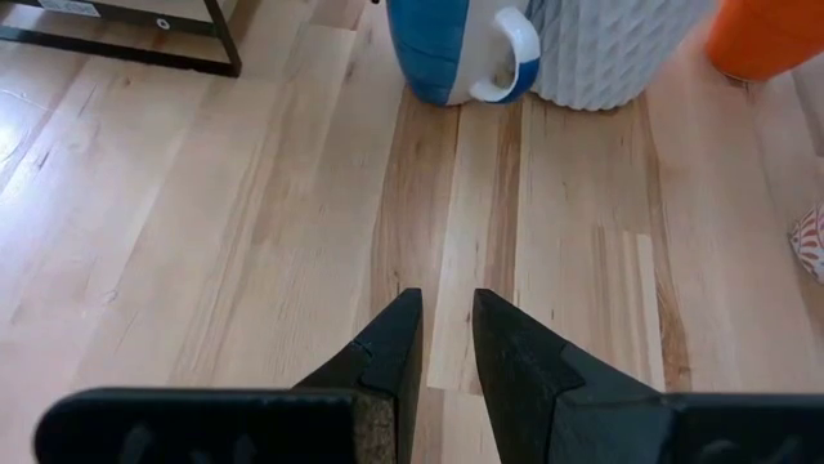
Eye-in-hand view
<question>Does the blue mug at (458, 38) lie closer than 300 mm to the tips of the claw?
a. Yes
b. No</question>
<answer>a.</answer>
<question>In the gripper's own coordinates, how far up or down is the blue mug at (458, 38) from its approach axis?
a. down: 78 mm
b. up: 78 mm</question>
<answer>b.</answer>
